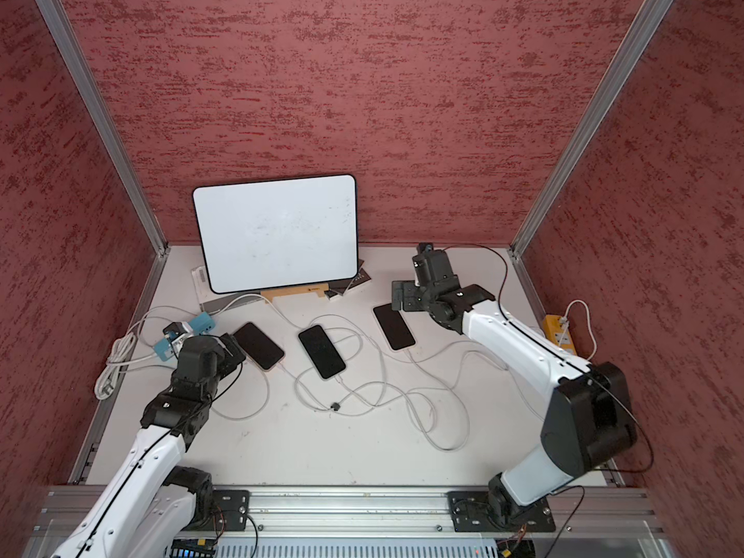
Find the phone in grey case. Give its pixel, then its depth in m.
(326, 359), 0.974 m
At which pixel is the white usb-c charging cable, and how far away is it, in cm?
(267, 382), 93.5 cm
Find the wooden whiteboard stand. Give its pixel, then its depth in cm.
(300, 289), 105.4 cm
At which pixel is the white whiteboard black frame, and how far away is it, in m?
(267, 233), 0.992 m
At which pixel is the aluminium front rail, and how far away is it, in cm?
(366, 514), 76.7 cm
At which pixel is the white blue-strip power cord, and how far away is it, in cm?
(124, 343), 99.7 cm
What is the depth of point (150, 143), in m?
0.99
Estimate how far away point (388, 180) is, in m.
1.08
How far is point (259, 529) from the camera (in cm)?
73.2
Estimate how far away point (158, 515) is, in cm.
57.4
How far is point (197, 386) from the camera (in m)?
0.61
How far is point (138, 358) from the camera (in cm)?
95.3
